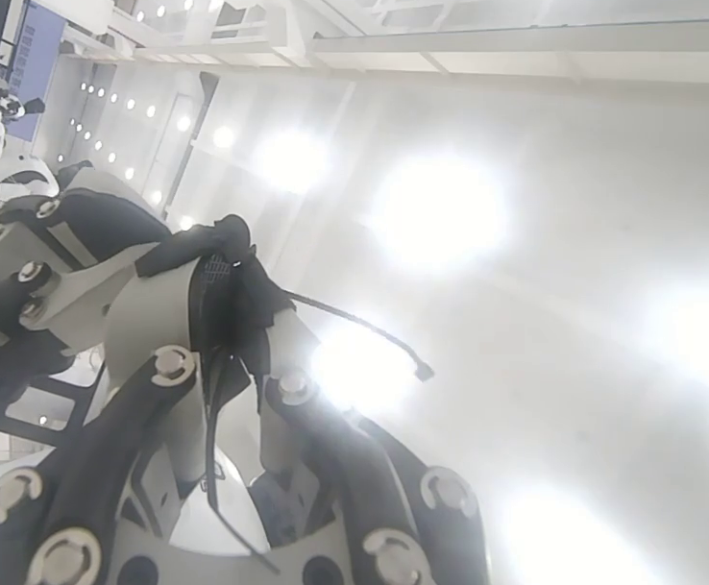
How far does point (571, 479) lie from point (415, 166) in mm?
1929

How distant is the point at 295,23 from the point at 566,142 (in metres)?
2.12

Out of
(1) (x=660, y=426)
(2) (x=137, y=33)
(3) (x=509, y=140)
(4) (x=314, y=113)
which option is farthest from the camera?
(2) (x=137, y=33)

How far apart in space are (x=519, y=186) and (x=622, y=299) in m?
0.77

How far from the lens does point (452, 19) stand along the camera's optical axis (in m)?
2.84

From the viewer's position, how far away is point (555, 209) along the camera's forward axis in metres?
2.50

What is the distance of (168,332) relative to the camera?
0.10 metres

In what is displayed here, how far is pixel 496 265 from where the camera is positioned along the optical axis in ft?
8.49

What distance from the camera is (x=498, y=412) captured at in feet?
8.08

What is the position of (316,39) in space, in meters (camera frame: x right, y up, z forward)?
(-0.335, 1.982, 3.312)

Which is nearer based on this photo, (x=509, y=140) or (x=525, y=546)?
(x=525, y=546)

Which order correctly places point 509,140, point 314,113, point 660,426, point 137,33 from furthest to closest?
point 137,33 > point 314,113 > point 509,140 > point 660,426

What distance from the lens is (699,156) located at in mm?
2262

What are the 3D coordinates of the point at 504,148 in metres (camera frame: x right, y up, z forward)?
(0.784, 0.829, 2.729)

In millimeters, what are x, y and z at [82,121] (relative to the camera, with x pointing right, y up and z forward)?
(-4546, 2877, 6116)

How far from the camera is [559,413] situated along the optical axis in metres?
2.30

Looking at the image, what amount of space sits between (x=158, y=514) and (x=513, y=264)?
2.58 metres

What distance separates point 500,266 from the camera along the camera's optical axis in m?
2.58

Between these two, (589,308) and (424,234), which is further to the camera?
(424,234)

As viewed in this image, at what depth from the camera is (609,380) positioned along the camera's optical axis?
86.65 inches

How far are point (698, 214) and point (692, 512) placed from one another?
3.788 ft

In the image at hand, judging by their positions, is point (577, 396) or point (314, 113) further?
point (314, 113)

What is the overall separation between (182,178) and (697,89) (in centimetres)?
478.7
